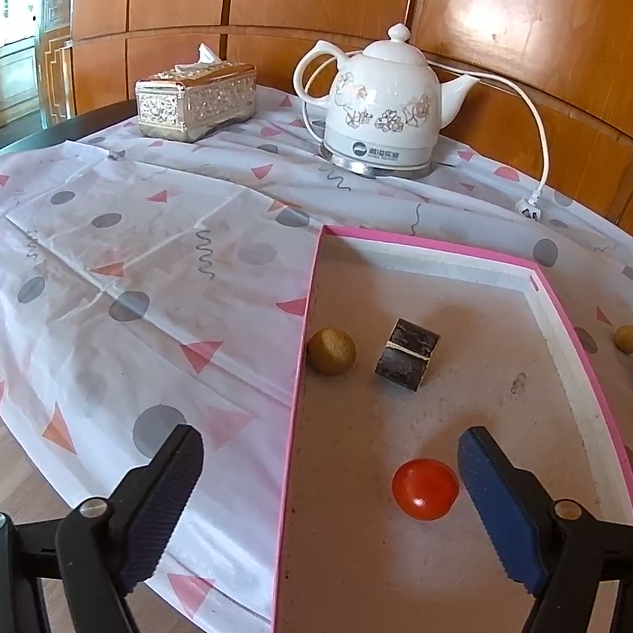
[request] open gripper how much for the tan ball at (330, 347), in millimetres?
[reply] 26 mm
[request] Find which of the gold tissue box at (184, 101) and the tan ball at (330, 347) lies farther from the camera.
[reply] the gold tissue box
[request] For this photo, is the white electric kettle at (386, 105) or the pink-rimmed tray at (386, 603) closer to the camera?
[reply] the pink-rimmed tray
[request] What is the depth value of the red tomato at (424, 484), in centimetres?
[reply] 15.4 cm
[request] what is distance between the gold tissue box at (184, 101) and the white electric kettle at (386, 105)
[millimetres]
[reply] 272 mm
